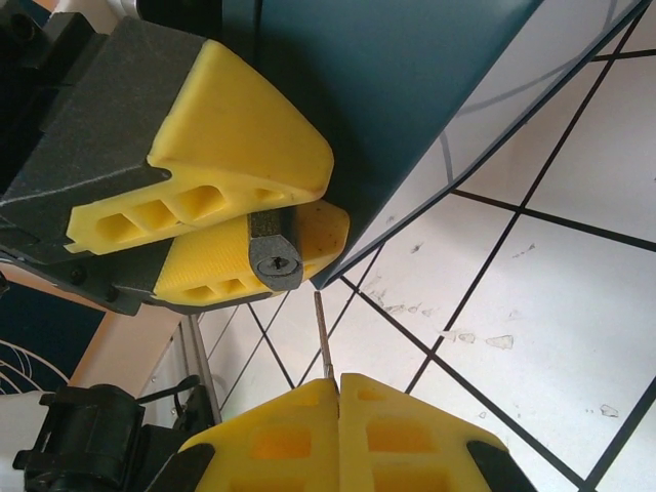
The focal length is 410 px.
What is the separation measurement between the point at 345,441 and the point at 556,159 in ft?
0.74

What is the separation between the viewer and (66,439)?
0.33 metres

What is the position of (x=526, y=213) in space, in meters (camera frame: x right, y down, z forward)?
(0.114, -0.021, 0.230)

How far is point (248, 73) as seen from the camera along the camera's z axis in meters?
0.09

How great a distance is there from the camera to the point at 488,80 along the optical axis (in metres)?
0.07

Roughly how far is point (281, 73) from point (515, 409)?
7.06 inches

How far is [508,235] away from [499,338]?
0.06 metres

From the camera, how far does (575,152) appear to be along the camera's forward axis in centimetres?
22.0

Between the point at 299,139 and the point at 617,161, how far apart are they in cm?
18.5

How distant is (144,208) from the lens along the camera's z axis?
0.09 metres

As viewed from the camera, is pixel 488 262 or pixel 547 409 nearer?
pixel 547 409

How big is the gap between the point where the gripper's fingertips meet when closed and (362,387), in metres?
0.01

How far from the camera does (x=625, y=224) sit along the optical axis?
0.18 meters

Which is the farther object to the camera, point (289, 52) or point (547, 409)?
point (547, 409)

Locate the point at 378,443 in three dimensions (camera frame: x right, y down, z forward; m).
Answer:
(0.009, 0.034, 0.071)

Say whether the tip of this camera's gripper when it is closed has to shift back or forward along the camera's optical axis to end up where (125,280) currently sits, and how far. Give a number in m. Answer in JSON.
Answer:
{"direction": "forward", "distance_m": 0.037}

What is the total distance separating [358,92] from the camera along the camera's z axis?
9.0cm

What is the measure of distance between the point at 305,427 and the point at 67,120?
0.08 m

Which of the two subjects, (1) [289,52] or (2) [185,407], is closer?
(1) [289,52]

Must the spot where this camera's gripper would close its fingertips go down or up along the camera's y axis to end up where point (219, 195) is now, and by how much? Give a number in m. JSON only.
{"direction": "up", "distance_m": 0.047}

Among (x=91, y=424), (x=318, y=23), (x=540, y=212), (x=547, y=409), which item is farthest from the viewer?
(x=91, y=424)

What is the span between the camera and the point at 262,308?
1.482ft

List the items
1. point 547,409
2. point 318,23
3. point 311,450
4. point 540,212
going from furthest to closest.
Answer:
point 540,212
point 547,409
point 318,23
point 311,450

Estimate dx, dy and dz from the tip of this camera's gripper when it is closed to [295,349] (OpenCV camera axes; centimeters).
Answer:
(-3.1, 5.4, 27.0)

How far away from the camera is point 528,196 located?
0.766ft

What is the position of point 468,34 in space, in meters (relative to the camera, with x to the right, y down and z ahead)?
(0.023, -0.035, 0.065)

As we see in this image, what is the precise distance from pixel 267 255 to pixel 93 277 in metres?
0.06
